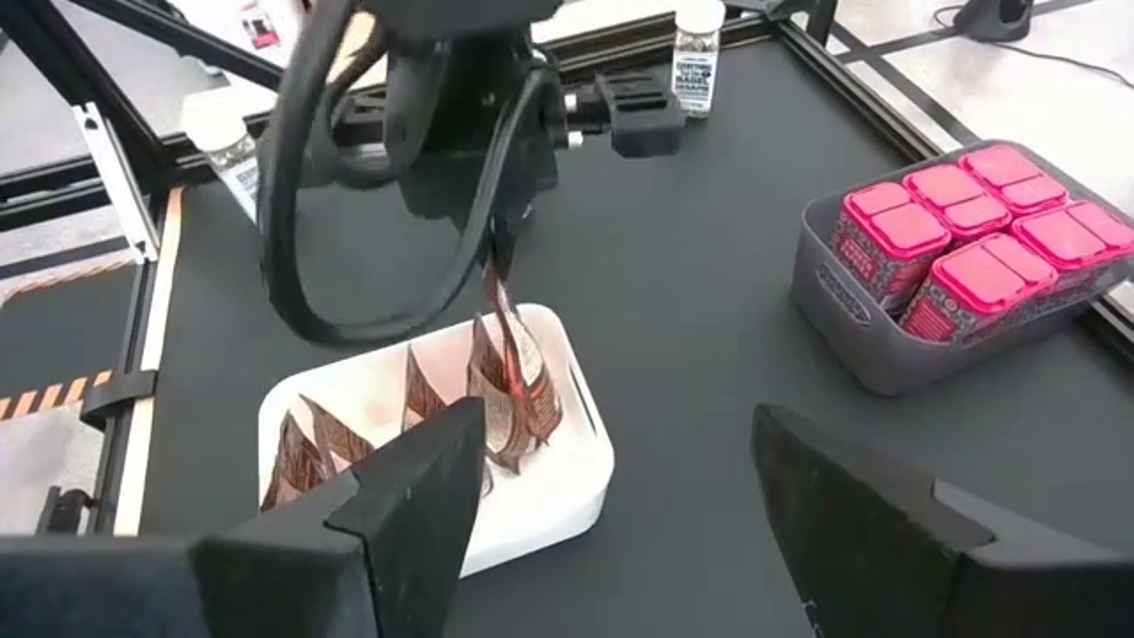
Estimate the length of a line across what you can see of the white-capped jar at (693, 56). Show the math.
Physical span: about 4.3 cm
Opposite edges: (673, 54), (717, 60)
Span in the image = sqrt((717 - 673)^2 + (60 - 54)^2) = 44 px
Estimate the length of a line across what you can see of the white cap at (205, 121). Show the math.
Physical span: about 4.6 cm
Opposite edges: (185, 132), (234, 108)
Span in the image = sqrt((234 - 185)^2 + (132 - 108)^2) = 55 px
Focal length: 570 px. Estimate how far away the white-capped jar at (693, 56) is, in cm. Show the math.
Distance = focal length * physical span / span in the image = 570 * 4.3 / 44 = 55.7 cm
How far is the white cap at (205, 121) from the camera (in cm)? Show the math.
Distance = focal length * physical span / span in the image = 570 * 4.6 / 55 = 47.7 cm
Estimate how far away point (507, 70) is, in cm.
21.2
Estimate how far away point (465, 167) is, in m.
0.238
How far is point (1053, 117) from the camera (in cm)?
185.0
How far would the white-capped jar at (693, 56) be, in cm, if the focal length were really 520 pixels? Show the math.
Distance = focal length * physical span / span in the image = 520 * 4.3 / 44 = 50.8 cm
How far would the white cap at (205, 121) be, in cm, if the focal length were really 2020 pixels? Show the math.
Distance = focal length * physical span / span in the image = 2020 * 4.6 / 55 = 168.9 cm
